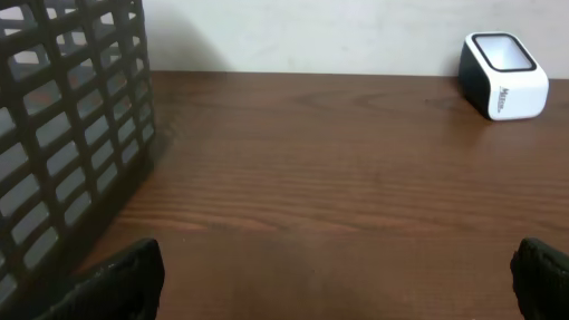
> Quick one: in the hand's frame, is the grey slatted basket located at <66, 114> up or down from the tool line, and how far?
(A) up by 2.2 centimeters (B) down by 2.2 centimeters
(B) down by 2.2 centimeters
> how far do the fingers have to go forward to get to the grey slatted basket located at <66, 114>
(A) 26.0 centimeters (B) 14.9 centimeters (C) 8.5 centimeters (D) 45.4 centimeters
(B) 14.9 centimeters
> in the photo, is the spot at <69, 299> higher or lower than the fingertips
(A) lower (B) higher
(A) lower
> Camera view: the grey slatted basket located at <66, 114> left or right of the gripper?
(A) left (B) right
(A) left
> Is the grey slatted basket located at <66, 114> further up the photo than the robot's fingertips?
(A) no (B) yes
(B) yes
